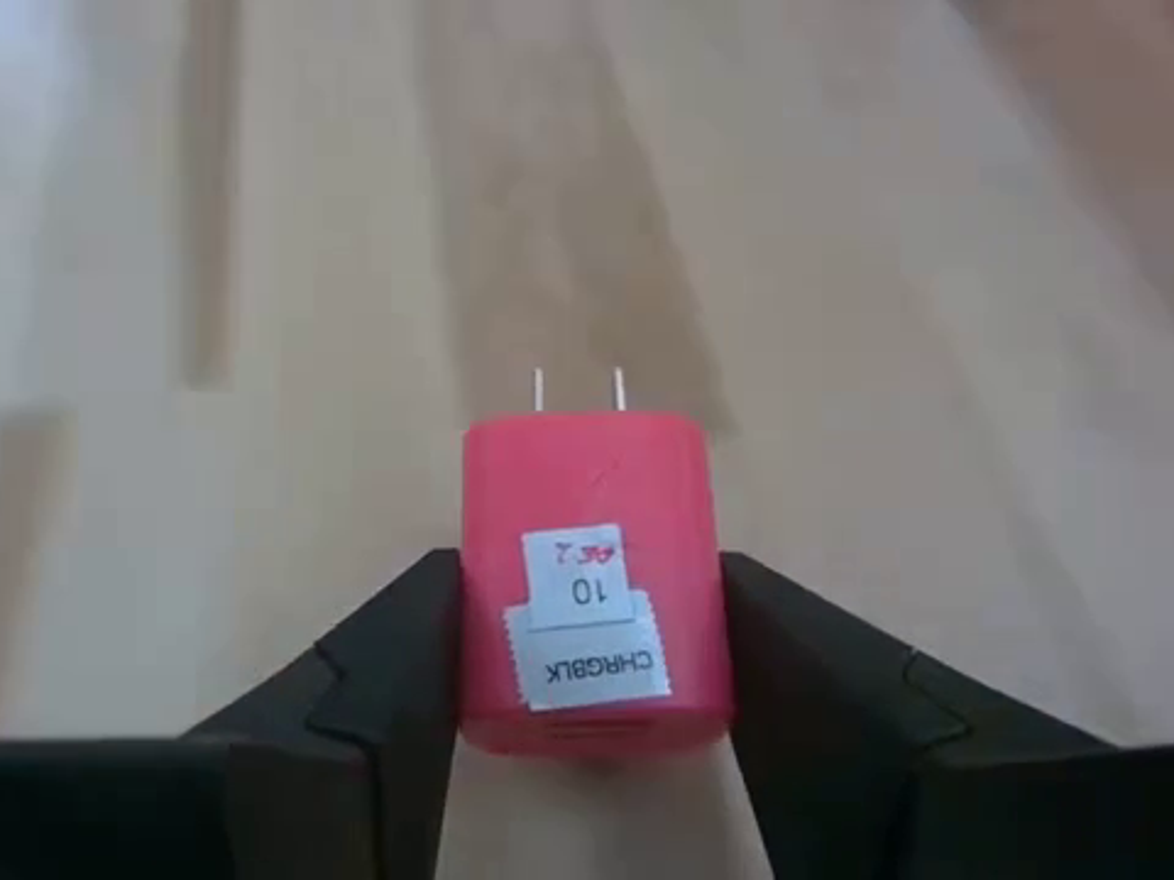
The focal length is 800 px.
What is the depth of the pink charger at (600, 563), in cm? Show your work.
Actual size ≈ 3.0 cm
Opposite edges: (463, 563), (717, 563)
Apparent size = 717 - 463 = 254 px
Depth = focal length · actual size / apparent size = 800 · 3.0 / 254 = 9.4 cm
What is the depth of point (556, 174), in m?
0.170
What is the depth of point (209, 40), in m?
0.199
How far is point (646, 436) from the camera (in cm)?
9.9
